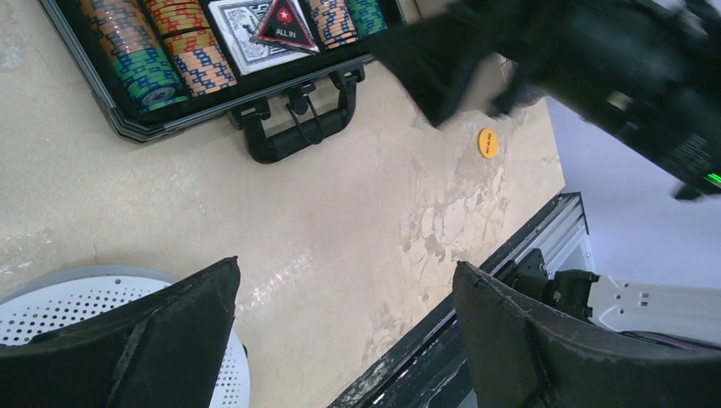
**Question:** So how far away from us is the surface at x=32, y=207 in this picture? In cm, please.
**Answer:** 26.6 cm

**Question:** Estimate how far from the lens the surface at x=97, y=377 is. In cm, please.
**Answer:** 6.7 cm

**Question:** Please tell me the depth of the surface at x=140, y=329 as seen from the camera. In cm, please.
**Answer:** 8.0 cm

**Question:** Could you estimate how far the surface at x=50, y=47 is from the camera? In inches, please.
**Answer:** 10.7 in

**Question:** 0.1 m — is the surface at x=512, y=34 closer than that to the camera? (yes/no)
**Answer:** no

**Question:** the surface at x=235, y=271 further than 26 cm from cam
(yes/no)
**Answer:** no

